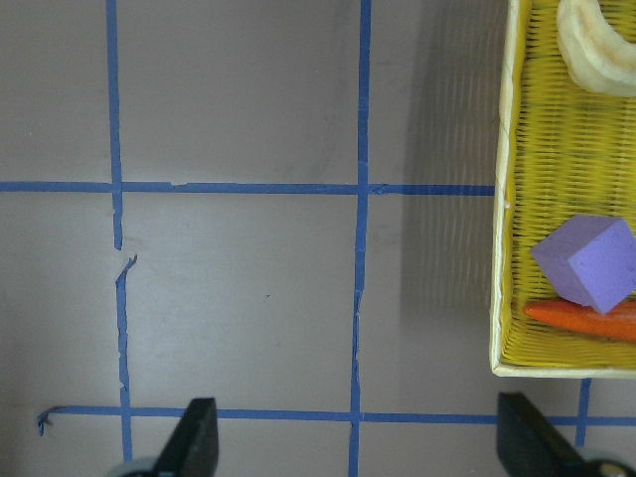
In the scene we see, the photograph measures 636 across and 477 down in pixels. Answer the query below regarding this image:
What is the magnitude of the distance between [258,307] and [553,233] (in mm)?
295

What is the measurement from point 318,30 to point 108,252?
0.989ft

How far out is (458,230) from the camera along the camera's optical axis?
455 millimetres

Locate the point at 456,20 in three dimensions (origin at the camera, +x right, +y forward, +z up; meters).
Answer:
(0.128, 0.429, 0.205)

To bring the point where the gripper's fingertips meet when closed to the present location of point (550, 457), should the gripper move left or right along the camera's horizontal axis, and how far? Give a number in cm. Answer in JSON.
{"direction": "right", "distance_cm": 4.4}

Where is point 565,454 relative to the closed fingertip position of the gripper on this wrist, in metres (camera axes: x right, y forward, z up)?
(0.047, -0.050, 0.006)

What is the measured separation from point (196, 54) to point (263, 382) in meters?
0.33

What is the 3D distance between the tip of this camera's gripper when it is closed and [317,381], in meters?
0.33

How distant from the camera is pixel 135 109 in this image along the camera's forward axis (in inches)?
17.65

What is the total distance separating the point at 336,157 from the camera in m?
0.45

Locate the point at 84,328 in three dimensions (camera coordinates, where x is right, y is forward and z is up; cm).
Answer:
(-24.4, 48.0, -9.2)

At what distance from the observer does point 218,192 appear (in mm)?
457

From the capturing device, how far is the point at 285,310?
0.47 metres

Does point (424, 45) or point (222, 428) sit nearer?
point (424, 45)

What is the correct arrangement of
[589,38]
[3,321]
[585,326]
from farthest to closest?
[3,321] → [585,326] → [589,38]

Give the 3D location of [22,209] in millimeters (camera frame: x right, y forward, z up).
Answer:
(-300, 465, 31)

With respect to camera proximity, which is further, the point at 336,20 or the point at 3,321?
the point at 3,321

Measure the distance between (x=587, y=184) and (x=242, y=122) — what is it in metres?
0.34

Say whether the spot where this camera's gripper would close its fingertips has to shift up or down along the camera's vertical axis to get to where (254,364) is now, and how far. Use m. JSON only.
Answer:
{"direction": "down", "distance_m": 0.071}

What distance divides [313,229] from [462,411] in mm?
246

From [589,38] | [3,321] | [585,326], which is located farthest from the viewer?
[3,321]

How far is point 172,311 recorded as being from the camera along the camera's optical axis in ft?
1.56

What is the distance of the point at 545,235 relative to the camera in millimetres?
443

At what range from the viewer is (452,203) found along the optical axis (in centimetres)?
45.2

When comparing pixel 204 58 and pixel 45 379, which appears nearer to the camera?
pixel 204 58

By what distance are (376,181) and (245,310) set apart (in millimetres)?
185

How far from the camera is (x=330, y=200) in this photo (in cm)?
45.5
